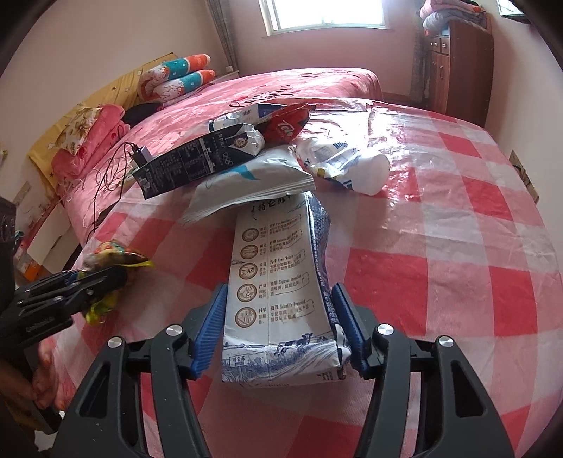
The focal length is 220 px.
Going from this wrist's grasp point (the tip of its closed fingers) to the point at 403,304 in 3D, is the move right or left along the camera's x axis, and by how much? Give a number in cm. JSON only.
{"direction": "right", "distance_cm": 7.1}

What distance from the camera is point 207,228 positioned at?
18.9 cm

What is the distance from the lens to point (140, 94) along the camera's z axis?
1455 millimetres

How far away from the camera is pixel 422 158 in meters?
0.195

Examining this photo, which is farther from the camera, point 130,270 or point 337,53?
point 337,53

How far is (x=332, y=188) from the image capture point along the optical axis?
7.41 inches

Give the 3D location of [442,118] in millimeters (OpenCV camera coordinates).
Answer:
(268, -194, 253)

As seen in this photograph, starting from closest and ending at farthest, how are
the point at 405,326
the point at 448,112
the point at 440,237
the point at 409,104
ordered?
the point at 405,326
the point at 440,237
the point at 448,112
the point at 409,104

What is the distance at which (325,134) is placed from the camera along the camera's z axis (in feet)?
0.853

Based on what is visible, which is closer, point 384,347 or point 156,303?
point 384,347

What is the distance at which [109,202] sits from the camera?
0.531 m

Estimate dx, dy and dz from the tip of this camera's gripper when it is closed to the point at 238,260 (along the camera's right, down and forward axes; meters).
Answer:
(-0.029, -0.020, 0.000)

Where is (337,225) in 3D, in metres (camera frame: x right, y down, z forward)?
(0.040, -0.006, 0.161)

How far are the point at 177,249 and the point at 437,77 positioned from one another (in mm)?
1926

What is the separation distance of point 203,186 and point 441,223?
186mm

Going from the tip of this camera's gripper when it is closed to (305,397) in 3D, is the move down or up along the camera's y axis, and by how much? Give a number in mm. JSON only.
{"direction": "down", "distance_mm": 51}

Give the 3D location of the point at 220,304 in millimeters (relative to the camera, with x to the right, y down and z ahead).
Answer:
(-31, 35, 100)

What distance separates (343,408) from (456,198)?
0.190 m

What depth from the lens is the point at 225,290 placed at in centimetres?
11.1

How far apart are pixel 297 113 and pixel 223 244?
5.82 inches

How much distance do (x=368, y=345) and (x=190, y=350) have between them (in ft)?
0.218

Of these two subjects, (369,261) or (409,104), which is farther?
(409,104)

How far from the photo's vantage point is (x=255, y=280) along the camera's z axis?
11.4cm

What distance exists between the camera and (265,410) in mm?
89

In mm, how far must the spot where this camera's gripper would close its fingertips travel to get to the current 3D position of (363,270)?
53

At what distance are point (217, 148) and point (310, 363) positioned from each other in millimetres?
172

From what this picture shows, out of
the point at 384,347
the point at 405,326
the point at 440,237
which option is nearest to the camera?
the point at 384,347
